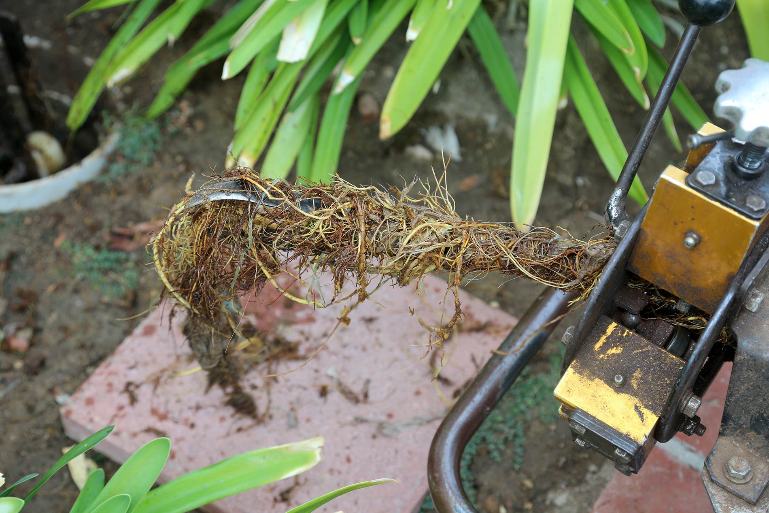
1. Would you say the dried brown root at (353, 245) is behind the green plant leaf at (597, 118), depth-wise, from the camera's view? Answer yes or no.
No
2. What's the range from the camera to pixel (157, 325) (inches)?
About 32.6 in
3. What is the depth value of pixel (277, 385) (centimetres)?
About 78.6 cm
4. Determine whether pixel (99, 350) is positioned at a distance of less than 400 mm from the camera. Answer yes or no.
No
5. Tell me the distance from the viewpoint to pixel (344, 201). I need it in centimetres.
About 57.5 cm
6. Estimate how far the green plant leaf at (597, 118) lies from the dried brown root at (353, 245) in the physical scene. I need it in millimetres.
About 355 mm
